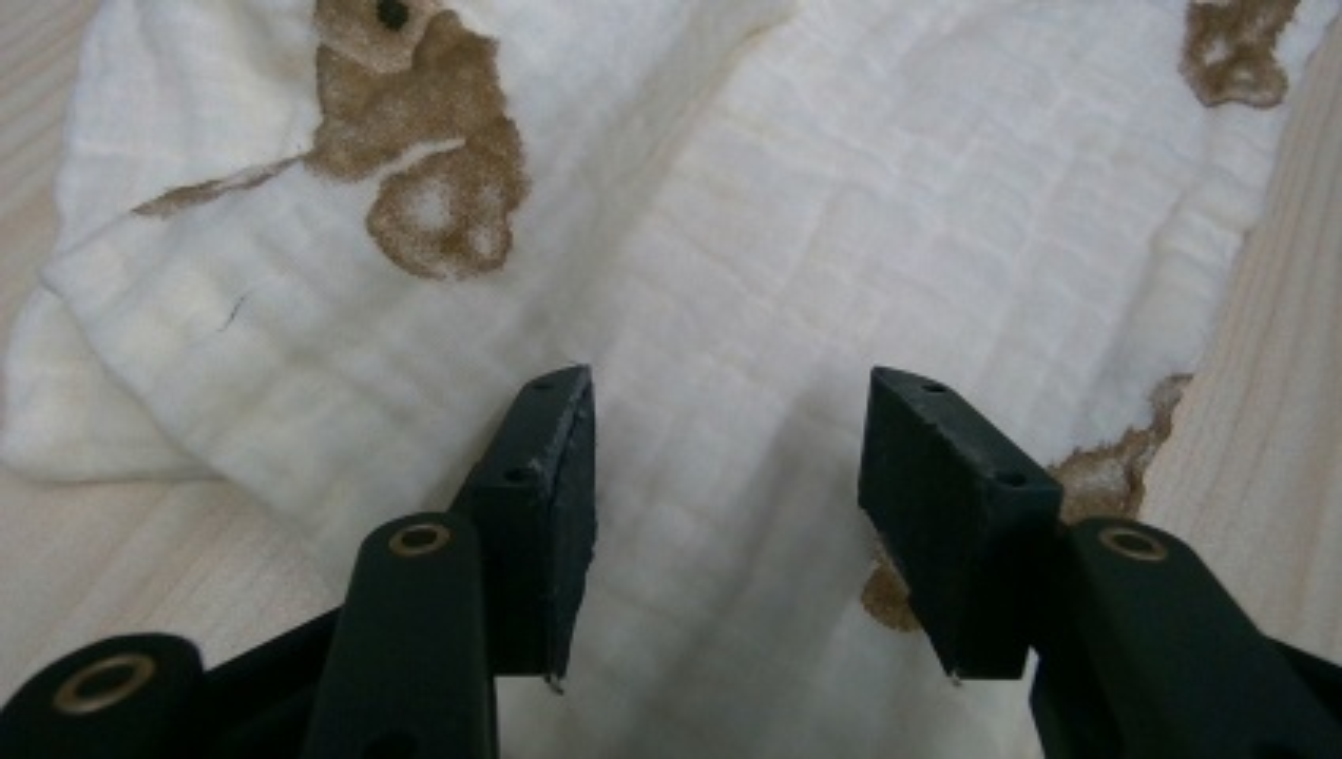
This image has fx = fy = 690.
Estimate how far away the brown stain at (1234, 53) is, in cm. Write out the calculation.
Real span ≈ 2.1 cm
Opposite edges: (1185, 53), (1273, 53)
Span in the image = 1273 - 1185 = 88 px
Depth = focal length * real span / span in the image = 690 * 2.1 / 88 = 16.5 cm
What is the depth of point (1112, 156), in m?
0.15
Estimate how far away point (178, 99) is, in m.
0.13
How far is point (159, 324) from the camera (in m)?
0.08
